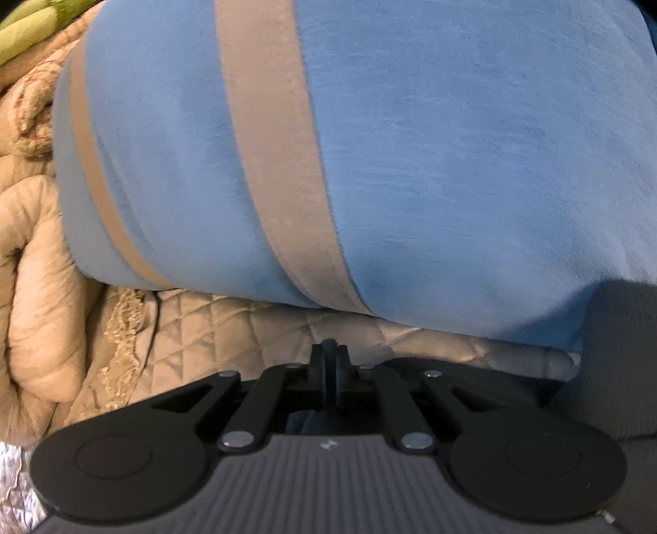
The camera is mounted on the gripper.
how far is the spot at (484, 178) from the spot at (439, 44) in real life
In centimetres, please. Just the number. 4.3
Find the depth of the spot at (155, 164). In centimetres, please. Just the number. 13.4
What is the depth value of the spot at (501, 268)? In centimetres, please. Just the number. 9.6
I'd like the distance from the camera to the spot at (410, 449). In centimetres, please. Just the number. 5.4
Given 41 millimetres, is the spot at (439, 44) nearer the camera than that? Nope.
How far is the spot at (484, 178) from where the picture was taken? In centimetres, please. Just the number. 7.9
